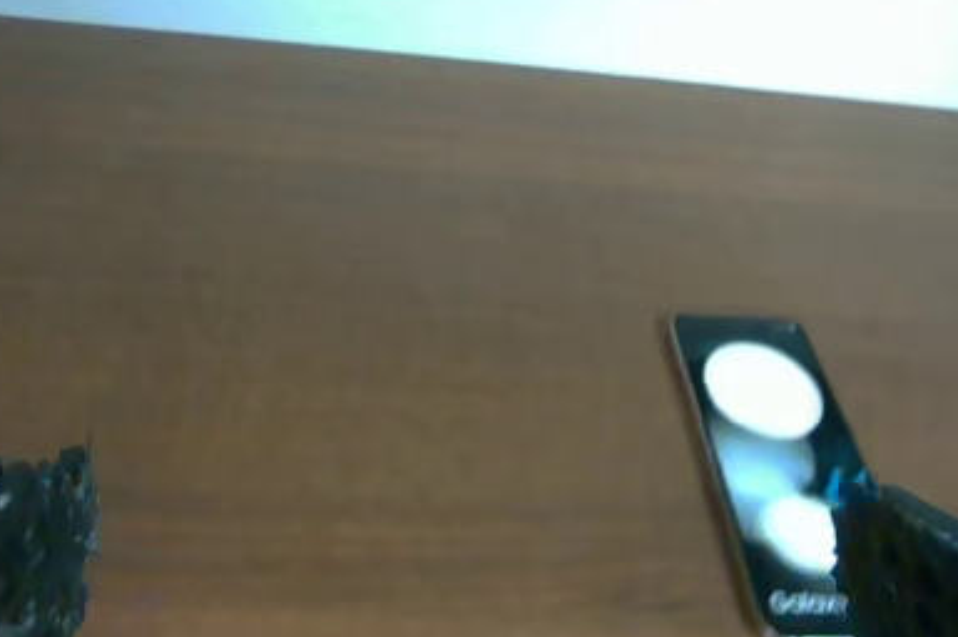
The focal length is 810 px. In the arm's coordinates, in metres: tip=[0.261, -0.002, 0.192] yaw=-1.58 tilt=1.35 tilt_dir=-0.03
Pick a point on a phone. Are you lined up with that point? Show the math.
Phone: at (770, 421)
Going straight down, the gripper lands: below the picture
Error right in the picture ≈ 0.153 m
Error up in the picture ≈ 0.181 m
Picture right, in the arm's axes = (cos(yaw), sin(yaw)) = (cos(-1.58), sin(-1.58)) = (-0.009, -1.000)
Picture up, in the arm's axes = (-sin(yaw), cos(yaw)) = (1.000, -0.009)
Move = error right × picture right + error up × picture up = 0.153 × (-0.009, -1.000) + 0.181 × (1.000, -0.009) = (0.180, -0.155) m
Target = tip + move = (0.261, -0.002) + (0.180, -0.155) = (0.441, -0.157) m
Length of the move = √(0.180² + (-0.155)²) = 0.238 m
Lined up (within 0.02 m)? 0.238 ≥ 0.02, so no
